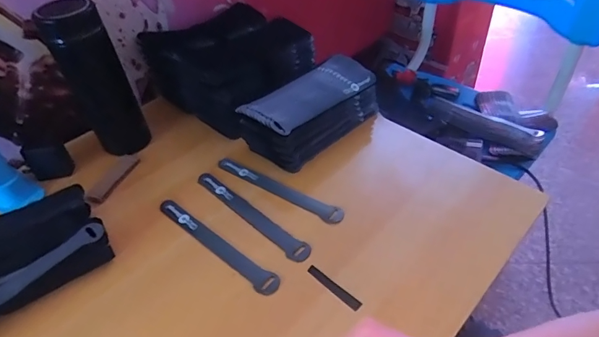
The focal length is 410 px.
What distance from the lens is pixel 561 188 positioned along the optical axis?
1409 millimetres

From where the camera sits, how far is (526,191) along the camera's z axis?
1.808 feet

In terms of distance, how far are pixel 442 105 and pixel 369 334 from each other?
0.68m

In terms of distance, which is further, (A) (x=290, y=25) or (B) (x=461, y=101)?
(B) (x=461, y=101)

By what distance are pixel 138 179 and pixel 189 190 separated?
0.08 metres

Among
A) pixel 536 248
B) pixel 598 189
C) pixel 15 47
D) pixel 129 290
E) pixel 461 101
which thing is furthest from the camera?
pixel 598 189

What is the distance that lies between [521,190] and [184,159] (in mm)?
489

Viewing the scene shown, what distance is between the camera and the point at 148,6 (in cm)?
74.4

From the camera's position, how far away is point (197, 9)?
0.82 meters

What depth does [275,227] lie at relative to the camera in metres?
0.51

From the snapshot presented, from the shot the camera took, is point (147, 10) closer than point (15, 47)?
No

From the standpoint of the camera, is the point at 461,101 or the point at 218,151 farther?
the point at 461,101

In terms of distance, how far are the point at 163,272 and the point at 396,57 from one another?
3.978ft

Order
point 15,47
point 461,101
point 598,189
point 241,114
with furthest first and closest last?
point 598,189, point 461,101, point 15,47, point 241,114

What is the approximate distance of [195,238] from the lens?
1.678 ft

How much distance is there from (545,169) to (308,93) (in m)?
1.30

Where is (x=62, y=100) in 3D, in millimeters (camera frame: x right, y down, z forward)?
(-377, -109, 686)

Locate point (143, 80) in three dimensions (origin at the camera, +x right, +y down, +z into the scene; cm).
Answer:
(-28.3, -16.2, 77.5)

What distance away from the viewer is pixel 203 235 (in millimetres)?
513

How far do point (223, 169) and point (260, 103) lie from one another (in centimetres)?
11.1

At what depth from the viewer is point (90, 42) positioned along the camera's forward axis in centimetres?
57.6

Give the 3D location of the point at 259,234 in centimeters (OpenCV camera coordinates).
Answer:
(-4.7, 8.0, 50.3)

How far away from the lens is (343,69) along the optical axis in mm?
646
